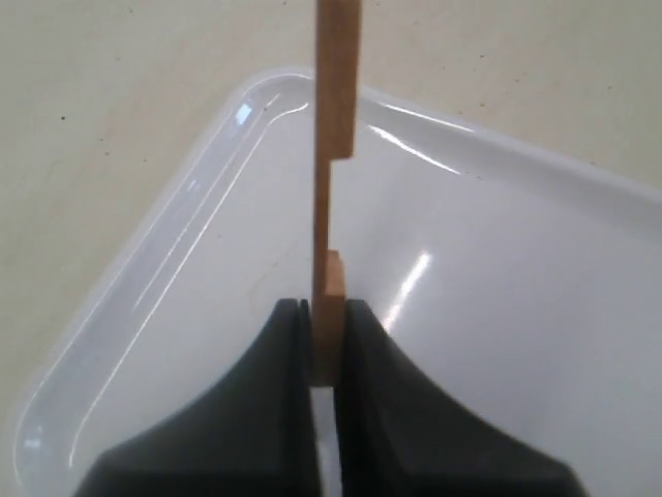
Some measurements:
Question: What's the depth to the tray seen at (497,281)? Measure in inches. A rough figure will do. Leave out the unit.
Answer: 7

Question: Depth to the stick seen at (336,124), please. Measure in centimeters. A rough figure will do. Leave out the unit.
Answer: 8

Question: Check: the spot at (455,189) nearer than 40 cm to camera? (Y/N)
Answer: Y

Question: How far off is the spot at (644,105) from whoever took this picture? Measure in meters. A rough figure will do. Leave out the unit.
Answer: 0.23

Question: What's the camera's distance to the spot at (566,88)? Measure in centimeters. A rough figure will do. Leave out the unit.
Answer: 23

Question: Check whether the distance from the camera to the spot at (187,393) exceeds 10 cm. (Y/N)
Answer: Y

